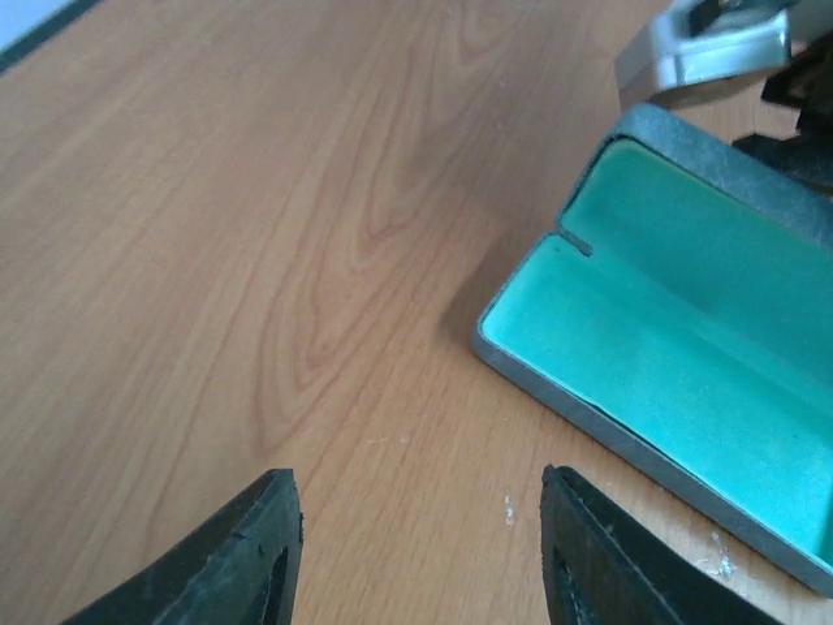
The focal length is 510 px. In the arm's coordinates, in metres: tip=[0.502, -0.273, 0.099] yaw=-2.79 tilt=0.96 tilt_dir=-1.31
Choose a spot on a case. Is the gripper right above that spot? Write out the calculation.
Case: at (677, 350)
Going straight down, the gripper lands at: (387, 546)
Error right in the picture: about 0.121 m
Error up in the picture: about 0.076 m
Picture right, in the arm's axes = (cos(yaw), sin(yaw)) = (cos(-2.79), sin(-2.79)) = (-0.939, -0.344)
Picture up, in the arm's axes = (-sin(yaw), cos(yaw)) = (0.344, -0.939)
Move = error right * picture right + error up * picture up = 0.121 * (-0.939, -0.344) + 0.076 * (0.344, -0.939) = (-0.087, -0.113) m
New position = tip + move = (0.502, -0.273) + (-0.087, -0.113) = (0.415, -0.386) m
Distance to move = sqrt((-0.087)^2 + (-0.113)^2) = 0.143 m
Lined up (within 0.02 m)? 0.143 >= 0.02, so no
